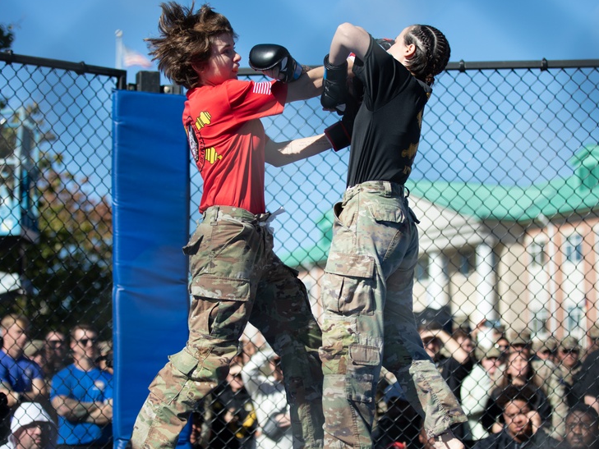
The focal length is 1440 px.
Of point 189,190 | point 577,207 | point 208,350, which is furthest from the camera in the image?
point 577,207

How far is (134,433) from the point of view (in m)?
5.43

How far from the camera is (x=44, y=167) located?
28.8 feet

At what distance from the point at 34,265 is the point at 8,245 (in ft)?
11.3

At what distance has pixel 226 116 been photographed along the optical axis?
5.78 m

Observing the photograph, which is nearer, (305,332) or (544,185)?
(305,332)

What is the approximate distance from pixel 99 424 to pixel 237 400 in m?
1.38

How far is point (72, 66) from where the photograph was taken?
24.2 ft

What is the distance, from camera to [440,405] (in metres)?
5.41

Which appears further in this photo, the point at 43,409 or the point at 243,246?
the point at 43,409

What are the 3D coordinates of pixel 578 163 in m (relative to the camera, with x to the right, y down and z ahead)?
(1.54, -0.34, 7.97)

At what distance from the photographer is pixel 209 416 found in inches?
360

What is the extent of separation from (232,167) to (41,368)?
12.2ft

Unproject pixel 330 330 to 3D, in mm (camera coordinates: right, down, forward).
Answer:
(113, 384, 5230)

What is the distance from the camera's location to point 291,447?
981 cm

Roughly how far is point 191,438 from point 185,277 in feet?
3.95

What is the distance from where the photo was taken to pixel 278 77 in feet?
18.6

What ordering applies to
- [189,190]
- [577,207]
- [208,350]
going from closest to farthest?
[208,350]
[189,190]
[577,207]

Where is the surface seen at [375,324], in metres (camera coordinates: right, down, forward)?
(0.27, 0.36, 5.20)

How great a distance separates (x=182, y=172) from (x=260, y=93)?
160 centimetres

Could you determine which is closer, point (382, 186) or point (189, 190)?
point (382, 186)

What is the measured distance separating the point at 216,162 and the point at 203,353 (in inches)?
34.3

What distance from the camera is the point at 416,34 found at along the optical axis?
583 cm
